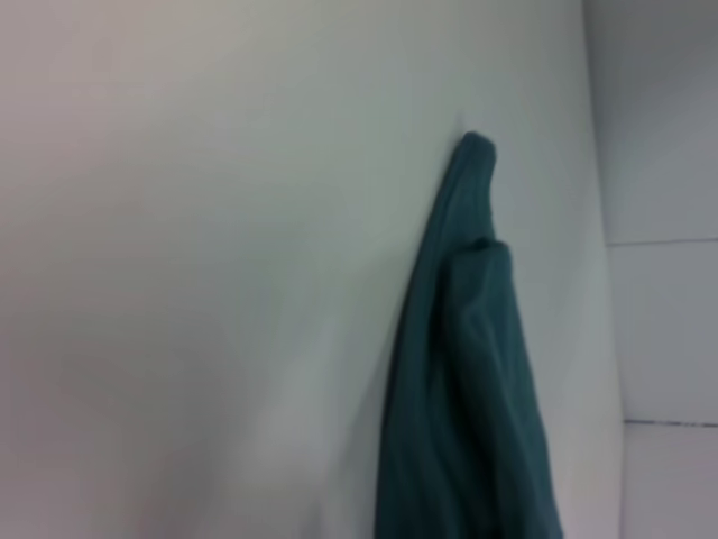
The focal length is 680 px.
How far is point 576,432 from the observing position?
658 millimetres

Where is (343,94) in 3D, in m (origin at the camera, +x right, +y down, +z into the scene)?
(-0.002, -0.056, 0.213)

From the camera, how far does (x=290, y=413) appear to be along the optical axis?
6.90 inches

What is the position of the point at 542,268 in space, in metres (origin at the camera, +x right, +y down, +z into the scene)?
(0.148, -0.004, 0.529)

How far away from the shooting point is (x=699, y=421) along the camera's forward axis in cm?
115.7

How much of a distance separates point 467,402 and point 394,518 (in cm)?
4.9

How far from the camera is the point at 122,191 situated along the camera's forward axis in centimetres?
12.4

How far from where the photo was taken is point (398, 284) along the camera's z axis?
25.0 cm

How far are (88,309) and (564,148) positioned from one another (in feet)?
2.014

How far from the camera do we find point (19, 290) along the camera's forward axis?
0.104 meters

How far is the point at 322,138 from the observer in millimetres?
198

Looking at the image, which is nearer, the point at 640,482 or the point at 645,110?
the point at 645,110

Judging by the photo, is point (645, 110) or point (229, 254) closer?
point (229, 254)

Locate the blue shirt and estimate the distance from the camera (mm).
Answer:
(472, 393), 247 mm

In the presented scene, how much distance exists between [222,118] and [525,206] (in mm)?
358

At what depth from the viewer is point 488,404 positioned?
0.242 meters

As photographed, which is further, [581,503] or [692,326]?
[692,326]

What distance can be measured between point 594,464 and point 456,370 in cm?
59.7
